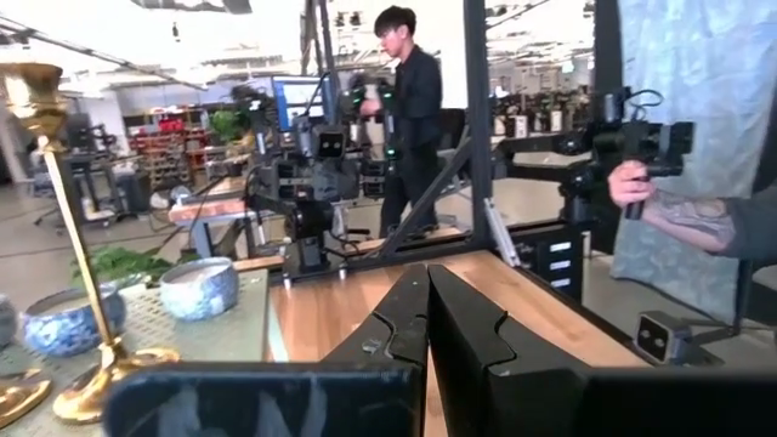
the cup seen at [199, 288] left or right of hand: left
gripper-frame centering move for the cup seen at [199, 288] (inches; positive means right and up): (-6.5, -4.0)
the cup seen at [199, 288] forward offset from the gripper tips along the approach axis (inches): 7.1
